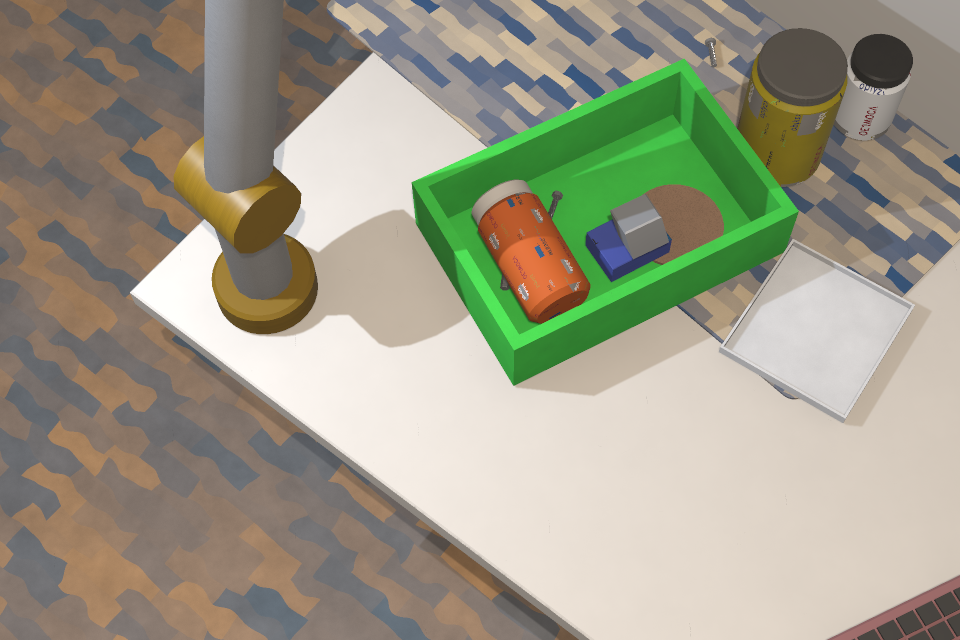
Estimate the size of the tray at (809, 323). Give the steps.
Real span ≈ 13.0 cm
Edge pixels: (756, 293), (878, 363)
Span in the image = √((878 - 756)² + (363 - 293)²) = 141 px
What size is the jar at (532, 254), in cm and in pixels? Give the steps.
Real span ≈ 13.5 cm
Edge pixels: (493, 187), (565, 311)
Span in the image = √((565 - 493)² + (311 - 187)²) = 143 px
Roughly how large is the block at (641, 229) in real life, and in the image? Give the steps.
Real span ≈ 4.9 cm
Edge pixels: (628, 202), (651, 250)
Span in the image = √((651 - 628)² + (250 - 202)²) = 53 px
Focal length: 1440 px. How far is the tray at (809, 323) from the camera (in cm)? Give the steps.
Distance = focal length × real span / span in the image = 1440 × 13.0 / 141 = 132.8 cm
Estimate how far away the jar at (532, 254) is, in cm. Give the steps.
Distance = focal length × real span / span in the image = 1440 × 13.5 / 143 = 135.9 cm
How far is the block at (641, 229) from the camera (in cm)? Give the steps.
Distance = focal length × real span / span in the image = 1440 × 4.9 / 53 = 133.1 cm
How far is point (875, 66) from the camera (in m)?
1.38
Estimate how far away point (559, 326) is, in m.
1.28
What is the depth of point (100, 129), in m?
2.60
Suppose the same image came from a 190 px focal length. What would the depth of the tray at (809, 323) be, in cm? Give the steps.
Distance = focal length × real span / span in the image = 190 × 13.0 / 141 = 17.5 cm
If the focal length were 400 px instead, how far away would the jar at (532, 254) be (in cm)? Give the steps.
Distance = focal length × real span / span in the image = 400 × 13.5 / 143 = 37.8 cm
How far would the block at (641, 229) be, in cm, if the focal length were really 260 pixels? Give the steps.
Distance = focal length × real span / span in the image = 260 × 4.9 / 53 = 24.0 cm
